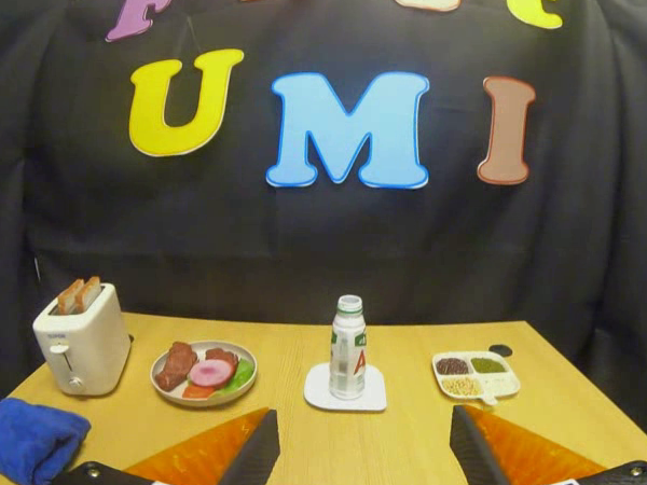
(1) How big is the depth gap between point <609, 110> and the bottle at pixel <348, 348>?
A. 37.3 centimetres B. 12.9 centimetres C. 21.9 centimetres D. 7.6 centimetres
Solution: B.
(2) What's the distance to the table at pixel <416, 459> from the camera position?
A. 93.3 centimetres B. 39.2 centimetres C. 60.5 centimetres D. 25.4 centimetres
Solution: B.
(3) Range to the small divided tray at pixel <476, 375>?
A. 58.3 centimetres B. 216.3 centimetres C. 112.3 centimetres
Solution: A.
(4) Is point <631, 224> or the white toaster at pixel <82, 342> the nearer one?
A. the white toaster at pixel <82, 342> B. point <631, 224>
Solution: A.
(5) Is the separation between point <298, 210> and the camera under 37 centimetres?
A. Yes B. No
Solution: B.
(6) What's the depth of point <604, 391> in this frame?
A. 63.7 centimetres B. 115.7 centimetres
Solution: A.
